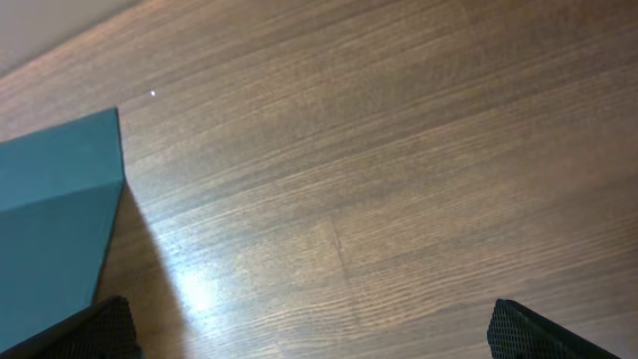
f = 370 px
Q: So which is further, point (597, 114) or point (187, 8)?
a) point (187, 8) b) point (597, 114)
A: a
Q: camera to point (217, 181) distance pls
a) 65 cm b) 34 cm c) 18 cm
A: b
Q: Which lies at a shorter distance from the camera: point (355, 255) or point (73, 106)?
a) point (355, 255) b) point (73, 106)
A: a
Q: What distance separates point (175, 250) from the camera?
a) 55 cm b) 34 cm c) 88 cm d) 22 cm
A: b
